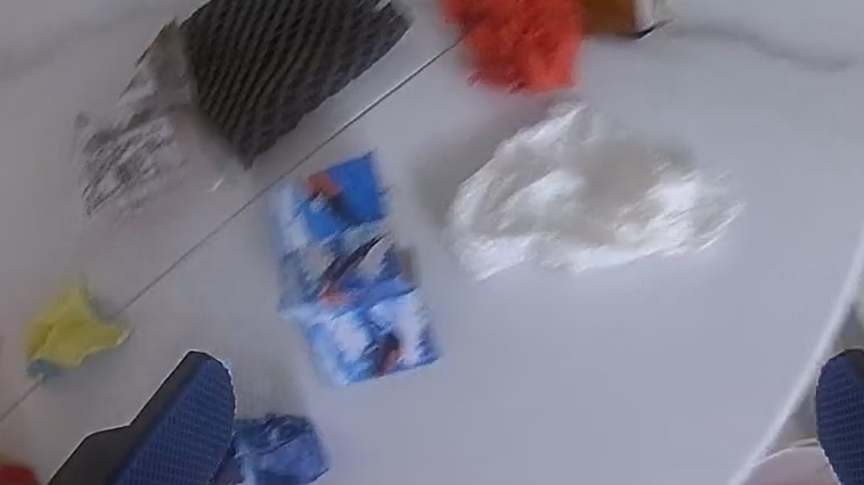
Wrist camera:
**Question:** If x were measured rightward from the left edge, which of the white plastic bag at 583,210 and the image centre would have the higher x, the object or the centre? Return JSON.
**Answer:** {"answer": "the object"}

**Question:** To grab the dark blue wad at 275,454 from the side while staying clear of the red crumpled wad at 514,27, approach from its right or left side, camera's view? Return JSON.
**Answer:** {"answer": "left"}

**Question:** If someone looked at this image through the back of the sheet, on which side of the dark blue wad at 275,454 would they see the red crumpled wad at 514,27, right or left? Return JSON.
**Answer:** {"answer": "left"}

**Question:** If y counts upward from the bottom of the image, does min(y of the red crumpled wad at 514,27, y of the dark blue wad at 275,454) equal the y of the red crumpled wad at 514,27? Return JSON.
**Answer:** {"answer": "no"}

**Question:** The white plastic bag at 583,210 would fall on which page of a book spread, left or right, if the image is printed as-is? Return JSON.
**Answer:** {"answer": "right"}

